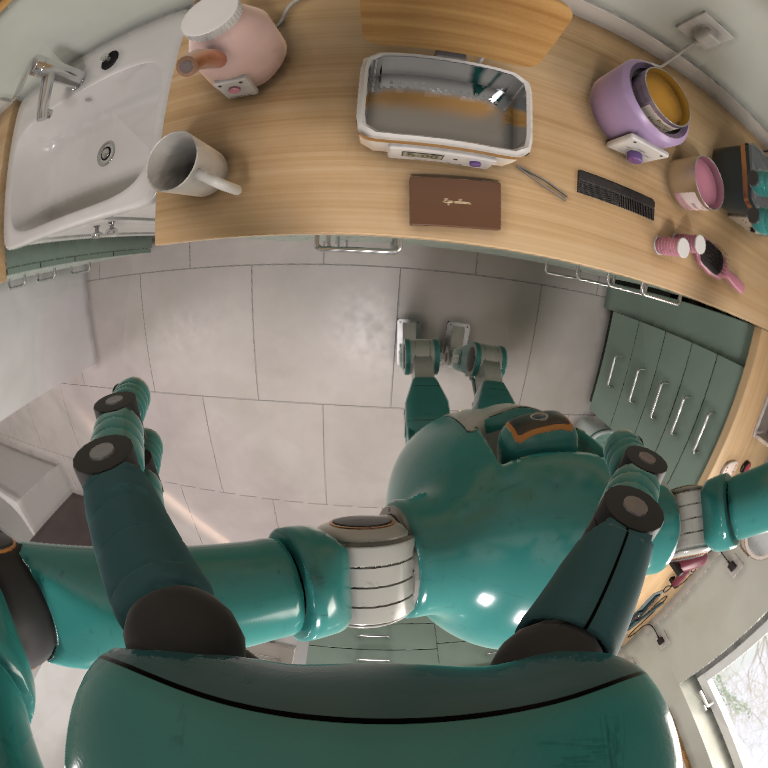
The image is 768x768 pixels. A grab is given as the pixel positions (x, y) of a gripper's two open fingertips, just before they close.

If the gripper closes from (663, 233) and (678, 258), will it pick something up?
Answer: Yes

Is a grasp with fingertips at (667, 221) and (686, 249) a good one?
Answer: No

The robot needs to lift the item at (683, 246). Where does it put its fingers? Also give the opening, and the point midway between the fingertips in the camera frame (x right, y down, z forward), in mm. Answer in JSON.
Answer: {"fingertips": [[670, 231], [671, 261]], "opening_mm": 54, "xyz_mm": [488, -234, 381]}

